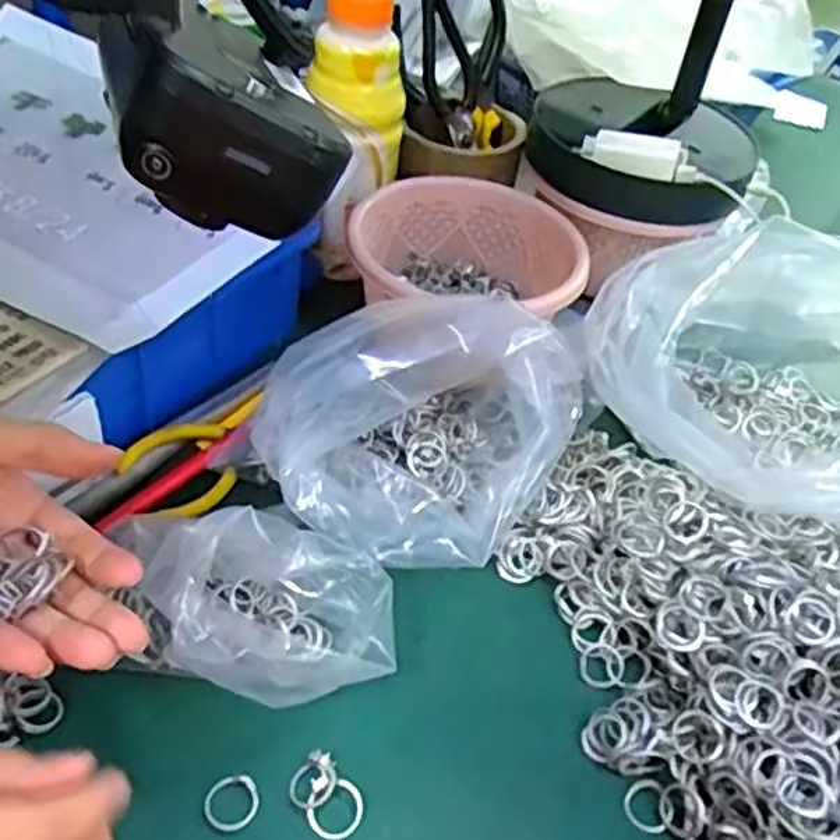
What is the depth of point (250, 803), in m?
0.352
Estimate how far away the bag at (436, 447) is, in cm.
44.2
